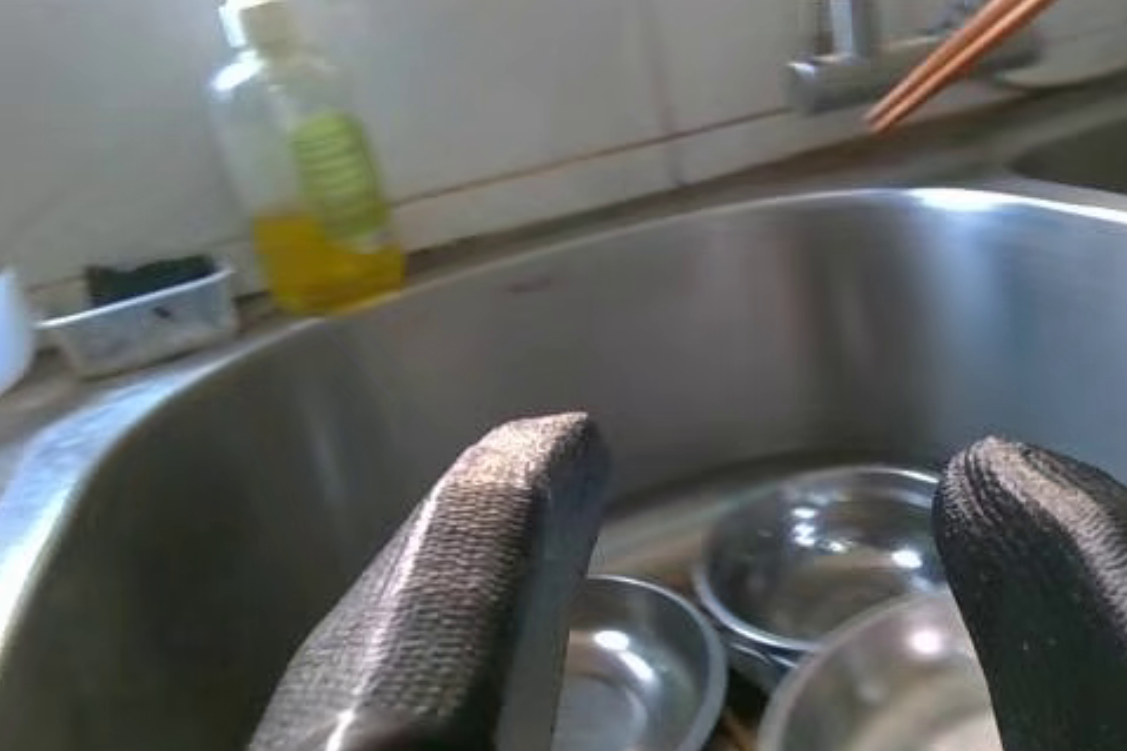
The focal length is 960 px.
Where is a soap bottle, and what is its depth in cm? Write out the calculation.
Position in the image: (295, 149)
Endpoints: (217, 133), (344, 89)
Span in the image = √((344 − 217)² + (133 − 89)²) = 134 px
Real span ≈ 6.3 cm
Distance = focal length × real span / span in the image = 960 × 6.3 / 134 = 45.1 cm
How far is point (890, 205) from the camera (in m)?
0.53
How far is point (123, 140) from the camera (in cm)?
48.3
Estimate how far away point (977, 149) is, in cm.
58.8
